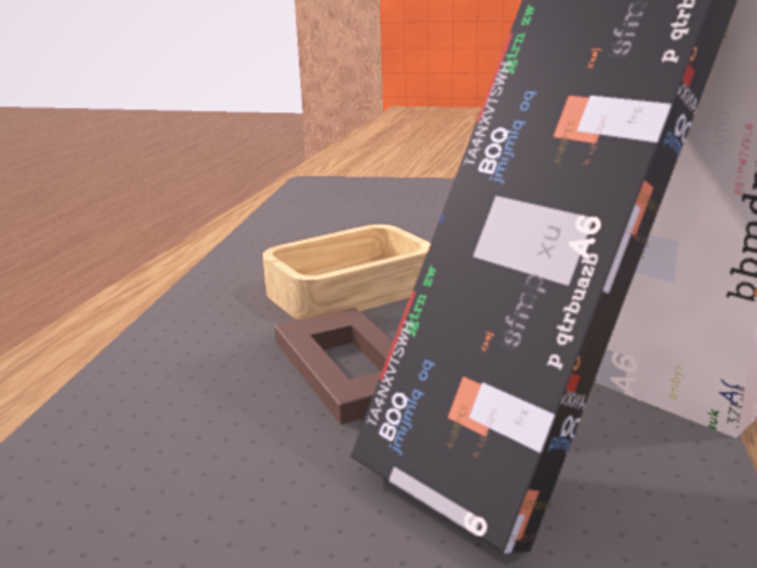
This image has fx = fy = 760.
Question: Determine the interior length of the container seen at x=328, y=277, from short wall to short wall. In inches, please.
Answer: roughly 2.9 in

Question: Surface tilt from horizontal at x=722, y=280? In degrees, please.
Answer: roughly 90°

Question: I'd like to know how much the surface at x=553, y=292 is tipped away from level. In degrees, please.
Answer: roughly 58°

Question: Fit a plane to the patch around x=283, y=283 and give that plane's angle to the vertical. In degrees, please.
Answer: roughly 1°

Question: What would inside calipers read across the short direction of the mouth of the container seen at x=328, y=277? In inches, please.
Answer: roughly 1.9 in

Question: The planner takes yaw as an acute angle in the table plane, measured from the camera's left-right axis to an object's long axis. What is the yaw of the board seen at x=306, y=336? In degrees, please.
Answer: roughly 65°

